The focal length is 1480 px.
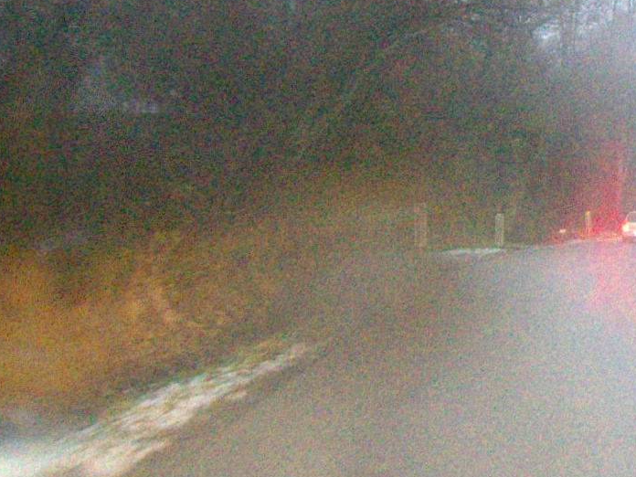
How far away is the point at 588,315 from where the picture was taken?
1937 centimetres

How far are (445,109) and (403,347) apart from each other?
35397mm

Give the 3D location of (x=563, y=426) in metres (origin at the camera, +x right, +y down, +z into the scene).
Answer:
(1.63, 1.20, 9.83)

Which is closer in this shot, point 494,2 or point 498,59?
point 494,2

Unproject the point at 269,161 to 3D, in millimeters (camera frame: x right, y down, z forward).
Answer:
(-771, -1187, 24032)

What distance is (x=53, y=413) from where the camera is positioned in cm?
1300

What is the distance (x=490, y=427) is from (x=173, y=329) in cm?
855

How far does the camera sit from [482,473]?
8.15 m

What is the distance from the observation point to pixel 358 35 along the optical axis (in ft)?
80.6

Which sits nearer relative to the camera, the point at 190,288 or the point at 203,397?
the point at 203,397

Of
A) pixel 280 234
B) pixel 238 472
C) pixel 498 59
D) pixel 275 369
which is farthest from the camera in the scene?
pixel 498 59

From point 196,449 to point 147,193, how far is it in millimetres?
8316

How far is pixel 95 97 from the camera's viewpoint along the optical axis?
15.9 metres

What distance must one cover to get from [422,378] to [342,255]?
2000 centimetres

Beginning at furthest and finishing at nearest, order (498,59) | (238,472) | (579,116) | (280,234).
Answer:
(579,116) → (498,59) → (280,234) → (238,472)

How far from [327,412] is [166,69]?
8.88 metres

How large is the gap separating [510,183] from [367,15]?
113ft

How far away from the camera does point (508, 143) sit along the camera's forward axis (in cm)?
5684

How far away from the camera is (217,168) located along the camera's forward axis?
20.8m

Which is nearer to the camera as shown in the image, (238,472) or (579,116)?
(238,472)

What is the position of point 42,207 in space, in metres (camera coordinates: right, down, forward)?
(-2.46, -0.27, 13.94)

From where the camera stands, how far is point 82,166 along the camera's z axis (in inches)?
603

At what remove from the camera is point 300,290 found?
2890 cm
